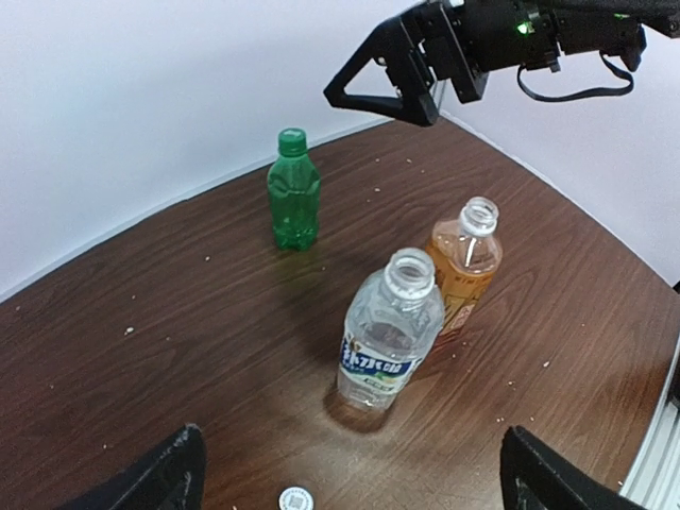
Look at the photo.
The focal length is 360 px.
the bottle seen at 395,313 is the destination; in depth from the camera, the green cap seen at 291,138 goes closer
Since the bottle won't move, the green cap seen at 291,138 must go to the right in the image to meet it.
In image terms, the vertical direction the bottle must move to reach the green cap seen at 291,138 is up.
